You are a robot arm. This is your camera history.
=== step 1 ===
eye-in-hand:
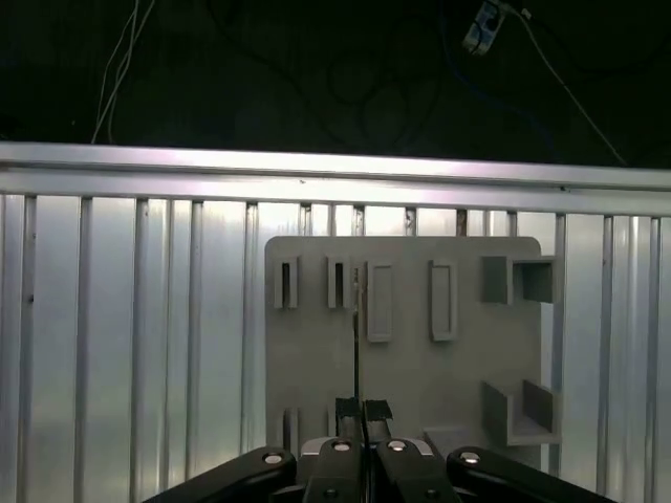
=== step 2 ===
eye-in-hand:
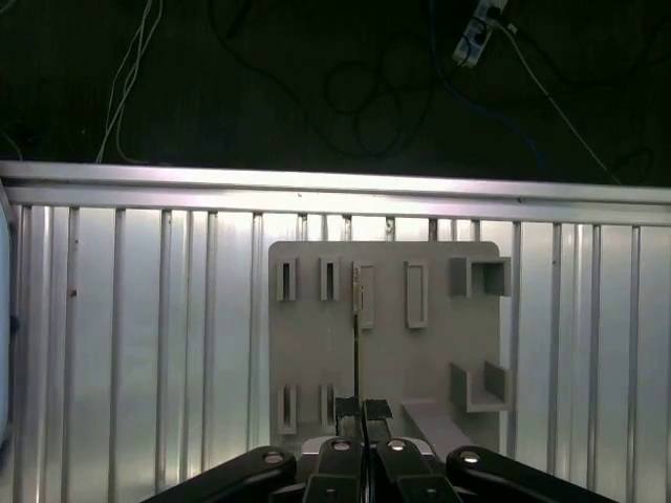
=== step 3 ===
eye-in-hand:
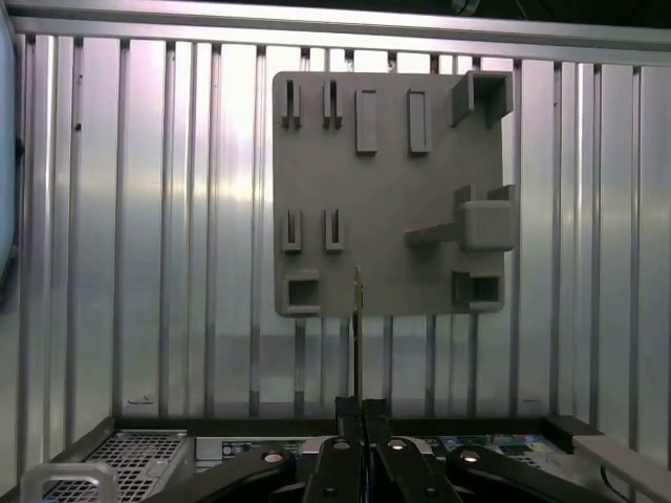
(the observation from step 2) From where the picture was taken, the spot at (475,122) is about 1.228m away.
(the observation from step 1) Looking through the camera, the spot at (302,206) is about 0.314m away.
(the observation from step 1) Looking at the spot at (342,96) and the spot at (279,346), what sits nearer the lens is the spot at (279,346).
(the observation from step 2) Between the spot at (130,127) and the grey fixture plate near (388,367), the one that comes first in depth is the grey fixture plate near (388,367).
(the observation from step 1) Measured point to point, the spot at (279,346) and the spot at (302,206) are 0.105m apart.
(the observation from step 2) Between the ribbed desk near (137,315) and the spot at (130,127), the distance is 0.988m.
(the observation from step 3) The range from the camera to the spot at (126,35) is 0.363m.
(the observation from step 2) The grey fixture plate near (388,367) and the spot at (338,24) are 1.141m apart.
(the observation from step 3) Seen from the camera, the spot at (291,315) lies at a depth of 0.367m.
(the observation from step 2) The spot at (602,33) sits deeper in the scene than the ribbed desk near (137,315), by 0.898m.
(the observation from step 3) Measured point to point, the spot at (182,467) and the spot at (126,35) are 0.366m apart.
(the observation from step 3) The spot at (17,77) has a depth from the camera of 0.355m.
